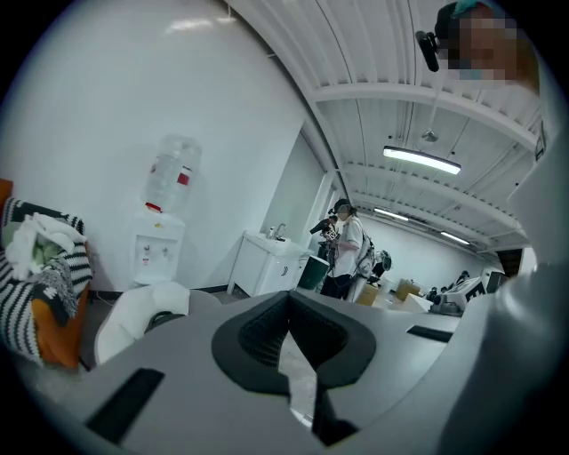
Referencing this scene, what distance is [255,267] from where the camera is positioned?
1333mm

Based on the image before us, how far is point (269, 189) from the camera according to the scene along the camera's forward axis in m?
1.58

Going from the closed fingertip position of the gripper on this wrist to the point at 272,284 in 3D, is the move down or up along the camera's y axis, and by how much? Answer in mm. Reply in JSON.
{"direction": "down", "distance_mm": 577}

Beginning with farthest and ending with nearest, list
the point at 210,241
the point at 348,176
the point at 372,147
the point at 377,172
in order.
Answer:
the point at 348,176 > the point at 377,172 > the point at 372,147 > the point at 210,241

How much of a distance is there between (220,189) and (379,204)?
14.407ft

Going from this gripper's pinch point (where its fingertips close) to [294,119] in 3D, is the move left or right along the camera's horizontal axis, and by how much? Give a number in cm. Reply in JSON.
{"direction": "right", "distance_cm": 9.9}

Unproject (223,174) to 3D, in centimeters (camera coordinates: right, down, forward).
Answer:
(-55.3, -46.4, 107.3)

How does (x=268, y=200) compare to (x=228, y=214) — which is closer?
(x=228, y=214)

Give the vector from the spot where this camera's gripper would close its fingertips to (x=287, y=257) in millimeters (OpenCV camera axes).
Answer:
(4, 275, 1329)

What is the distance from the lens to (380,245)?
12.969ft

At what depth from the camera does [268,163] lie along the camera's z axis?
142.2 cm

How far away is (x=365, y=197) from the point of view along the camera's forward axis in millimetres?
3918

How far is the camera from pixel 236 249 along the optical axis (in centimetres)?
146.8

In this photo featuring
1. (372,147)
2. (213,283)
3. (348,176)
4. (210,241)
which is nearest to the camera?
(210,241)

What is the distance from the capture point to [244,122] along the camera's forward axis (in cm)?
102.1

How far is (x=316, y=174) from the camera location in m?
2.71

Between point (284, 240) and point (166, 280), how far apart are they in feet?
5.03

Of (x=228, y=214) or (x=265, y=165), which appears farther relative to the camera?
(x=265, y=165)

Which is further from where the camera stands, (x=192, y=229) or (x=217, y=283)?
(x=217, y=283)

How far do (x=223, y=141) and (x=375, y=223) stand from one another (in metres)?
4.79

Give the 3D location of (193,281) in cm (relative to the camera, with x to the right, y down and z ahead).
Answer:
(-93.0, 54.2, 113.2)

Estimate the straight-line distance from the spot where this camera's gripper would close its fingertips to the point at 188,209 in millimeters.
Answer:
1157

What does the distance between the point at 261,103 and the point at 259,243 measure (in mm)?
1448

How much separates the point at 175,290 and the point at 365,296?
9.926ft

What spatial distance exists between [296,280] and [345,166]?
2756 mm

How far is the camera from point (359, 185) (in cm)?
357.4

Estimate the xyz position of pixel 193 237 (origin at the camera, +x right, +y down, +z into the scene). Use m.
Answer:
(-0.812, 0.092, 1.033)
